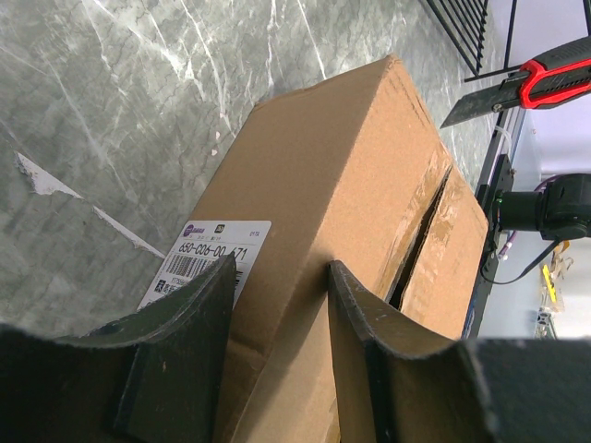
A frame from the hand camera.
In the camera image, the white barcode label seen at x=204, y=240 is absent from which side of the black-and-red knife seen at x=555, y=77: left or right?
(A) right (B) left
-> A
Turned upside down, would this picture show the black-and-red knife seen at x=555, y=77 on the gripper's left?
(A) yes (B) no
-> A
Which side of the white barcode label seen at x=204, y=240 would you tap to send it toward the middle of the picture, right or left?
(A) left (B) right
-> A
